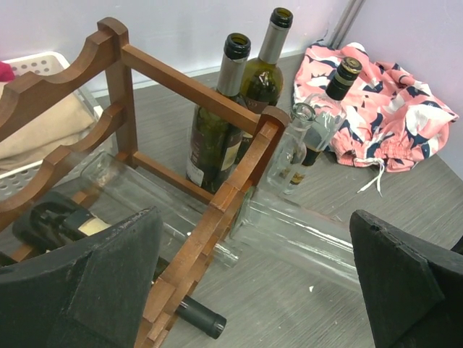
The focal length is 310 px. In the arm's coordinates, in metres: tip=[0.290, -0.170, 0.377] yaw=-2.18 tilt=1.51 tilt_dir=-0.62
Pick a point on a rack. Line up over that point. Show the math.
Rack: at (33, 92)
Going straight down, the gripper lands at: (194, 340)
Error right in the image ~ -0.186 m
Error up in the image ~ 0.155 m
Image right, in the arm's axes = (cos(yaw), sin(yaw)) = (cos(-2.18), sin(-2.18)) = (-0.572, -0.820)
Image up, in the arm's axes = (-sin(yaw), cos(yaw)) = (0.820, -0.572)
Move = error right * image right + error up * image up = -0.186 * (-0.572, -0.820) + 0.155 * (0.820, -0.572) = (0.233, 0.064) m
Goal = tip + move = (0.290, -0.170) + (0.233, 0.064) = (0.523, -0.106) m
Length of the move = sqrt(0.233**2 + 0.064**2) = 0.242 m
Lined up before the move (within 0.02 m)? 0.242 >= 0.02, so no
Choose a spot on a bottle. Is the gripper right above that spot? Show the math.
Bottle: at (214, 134)
Going straight down, the gripper lands at: (194, 340)
Error right in the image ~ -0.015 m (measured in the arm's xy plane; from this camera angle, the point appears right of the landing spot)
Error up in the image ~ 0.221 m
Image right, in the arm's axes = (cos(yaw), sin(yaw)) = (cos(-2.18), sin(-2.18)) = (-0.572, -0.820)
Image up, in the arm's axes = (-sin(yaw), cos(yaw)) = (0.820, -0.572)
Move = error right * image right + error up * image up = -0.015 * (-0.572, -0.820) + 0.221 * (0.820, -0.572) = (0.190, -0.114) m
Goal = tip + move = (0.290, -0.170) + (0.190, -0.114) = (0.480, -0.284) m
Length of the move = sqrt(0.190**2 + (-0.114)**2) = 0.222 m
Lined up (within 0.02 m)? 0.222 >= 0.02, so no
